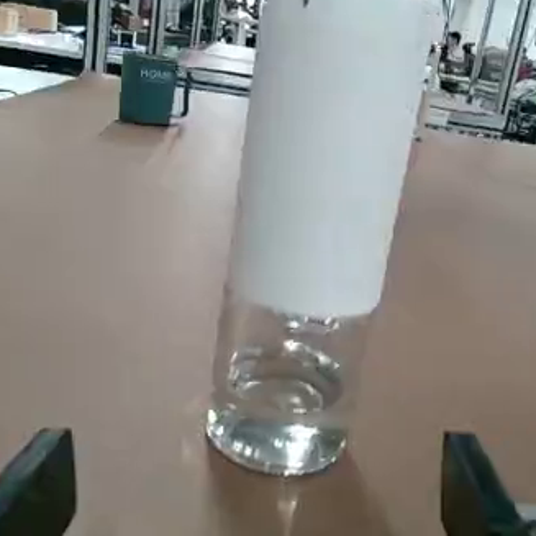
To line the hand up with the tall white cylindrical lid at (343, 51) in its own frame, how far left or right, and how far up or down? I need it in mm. right: 22 millimeters and up: 101 millimeters
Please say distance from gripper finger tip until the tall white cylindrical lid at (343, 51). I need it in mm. 116 millimeters
